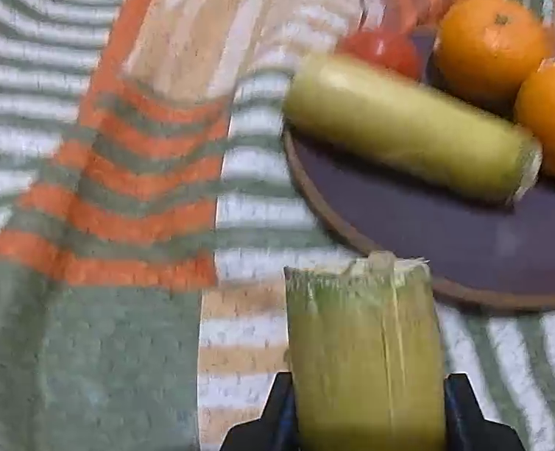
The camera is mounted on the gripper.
How much distance separates the camera from the spot at column 146, row 122? I need it in centimetres. Roughly is fine.
22
What's the range from the camera to the spot at column 318, row 306? I need it in centimetres. Roughly is fine.
9
How distant is the spot at column 416, row 329 from the spot at column 110, row 234? I need it in centimetres. Roughly is fine.
15
Find which of the spot at column 12, row 162 and the spot at column 416, row 329 lies farther from the camera.
spot at column 12, row 162
What depth would a depth sensor at the camera report for the spot at column 110, row 234? I need it in centimetres. Roughly is fine.
19
